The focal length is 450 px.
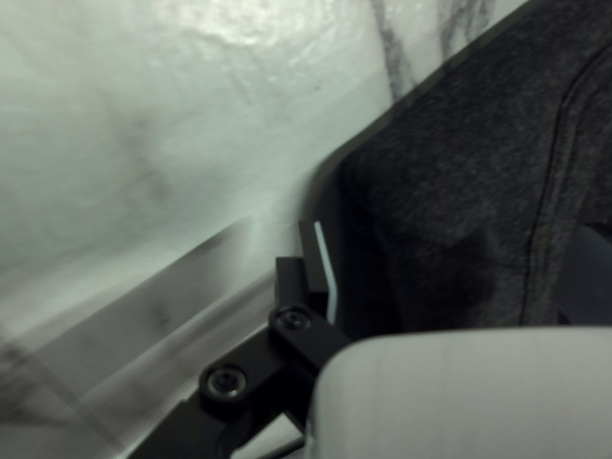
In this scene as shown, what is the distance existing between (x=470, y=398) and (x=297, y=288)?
6.0cm

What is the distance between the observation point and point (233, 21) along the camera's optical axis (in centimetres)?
11.8

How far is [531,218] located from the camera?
0.616 ft

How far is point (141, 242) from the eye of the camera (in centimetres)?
13.9

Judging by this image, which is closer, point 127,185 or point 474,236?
point 127,185

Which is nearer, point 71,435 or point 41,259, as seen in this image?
point 41,259

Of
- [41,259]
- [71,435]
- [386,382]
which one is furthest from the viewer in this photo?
[71,435]

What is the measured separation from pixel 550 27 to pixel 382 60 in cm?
7.2

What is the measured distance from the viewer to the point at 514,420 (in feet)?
0.219

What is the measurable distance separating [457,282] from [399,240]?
0.029 metres

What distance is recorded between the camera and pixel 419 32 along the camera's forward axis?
0.177 m

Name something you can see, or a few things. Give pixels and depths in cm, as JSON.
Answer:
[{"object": "sweatshirt", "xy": [454, 196], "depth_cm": 16.8}]

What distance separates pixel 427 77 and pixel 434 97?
0.063 ft

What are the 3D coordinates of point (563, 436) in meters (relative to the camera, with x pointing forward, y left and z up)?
(0.065, -0.035, -0.028)

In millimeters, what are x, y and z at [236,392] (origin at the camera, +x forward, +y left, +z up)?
(92, 14, -34)

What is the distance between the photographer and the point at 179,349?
18.6 cm

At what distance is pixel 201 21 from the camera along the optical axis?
0.112 metres

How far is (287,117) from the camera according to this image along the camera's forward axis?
0.502 feet
